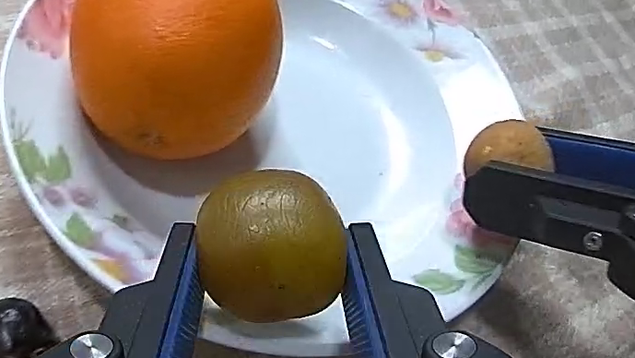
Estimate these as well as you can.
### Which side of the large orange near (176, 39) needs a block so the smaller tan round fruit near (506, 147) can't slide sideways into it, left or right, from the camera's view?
Right.

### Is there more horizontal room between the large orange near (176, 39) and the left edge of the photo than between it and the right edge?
No.

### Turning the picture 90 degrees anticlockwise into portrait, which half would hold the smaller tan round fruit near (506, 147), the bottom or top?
Top.

